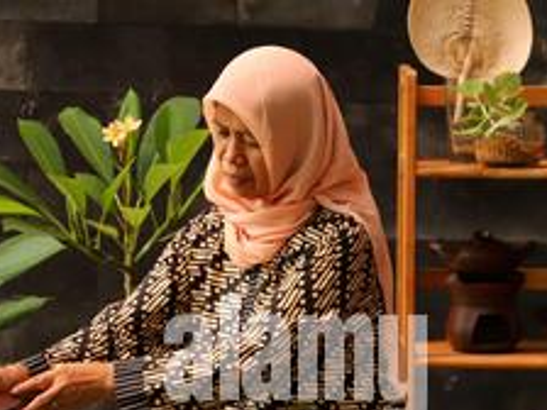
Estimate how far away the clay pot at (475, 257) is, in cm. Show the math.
Opposite edges: (429, 246), (535, 246)
Real size ≈ 27.6 cm
Size in pixels = 535 - 429 = 106 px
Focal length ≈ 2190 px
Distance = focal length * real size / size in pixels = 2190 * 27.6 / 106 = 570.2 cm
